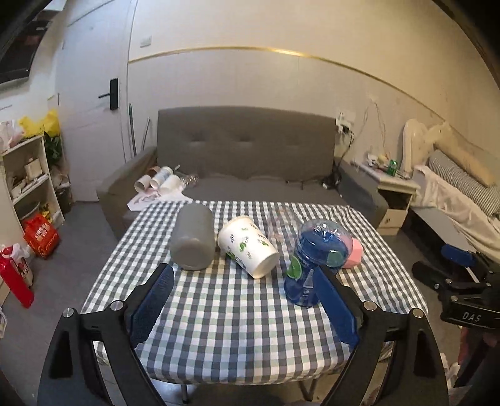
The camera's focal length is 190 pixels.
Measured point to point, the grey cup at column 193, row 236 and the white paper cup at column 240, row 237 are 2.7 in apart.
Tip to tip, the white paper cup at column 240, row 237 measures about 3.9 in.
The real-world width of the grey cup at column 193, row 236 is close to 2.6 in.
